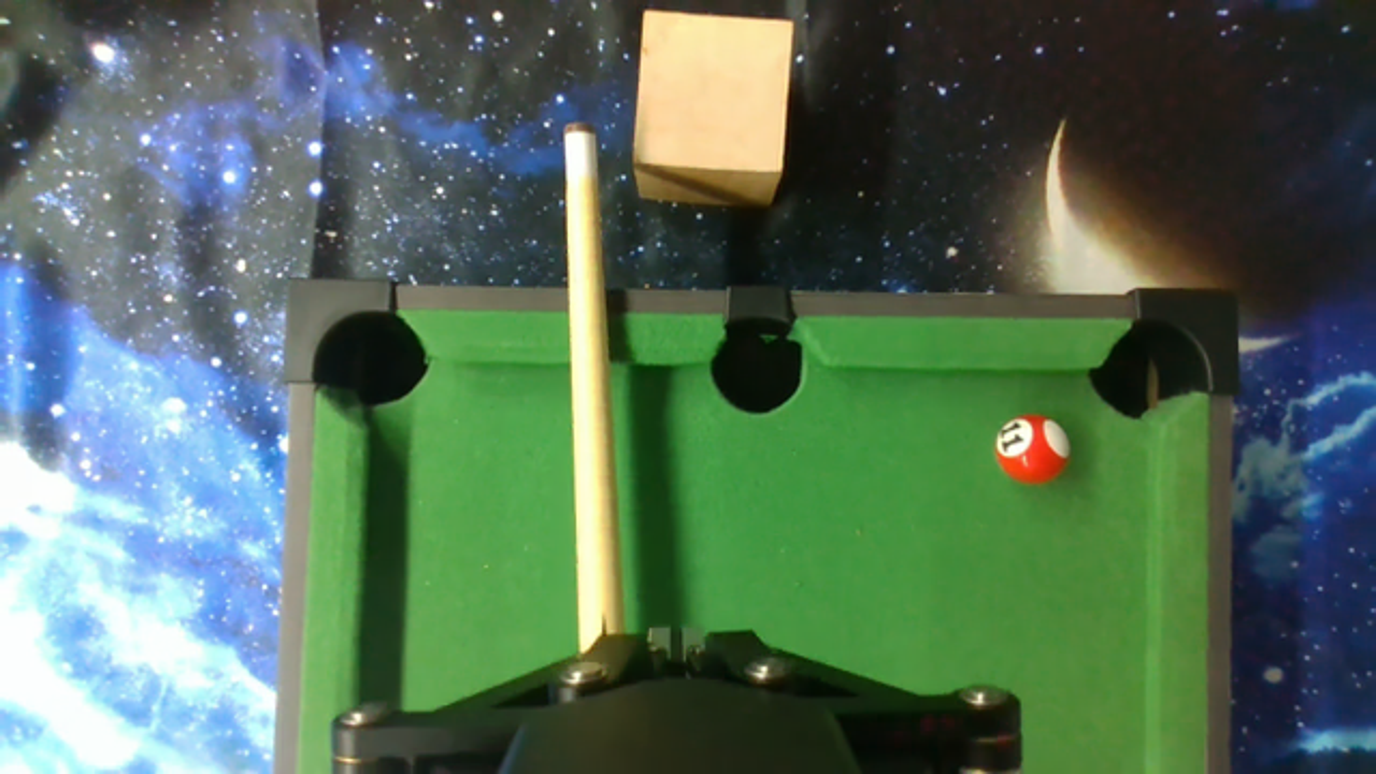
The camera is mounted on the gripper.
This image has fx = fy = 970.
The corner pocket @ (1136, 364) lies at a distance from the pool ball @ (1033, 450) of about 0.07 m.
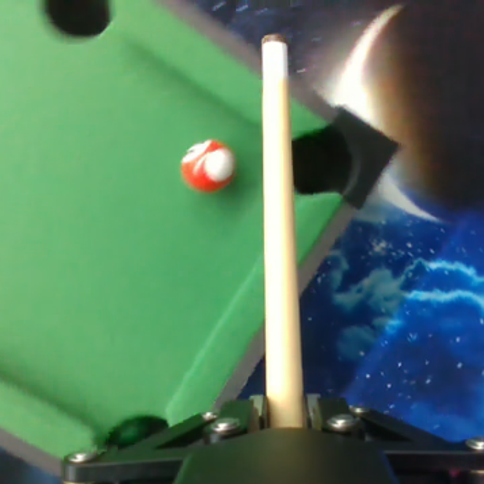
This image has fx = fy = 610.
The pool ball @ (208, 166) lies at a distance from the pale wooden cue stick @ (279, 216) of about 0.12 m.
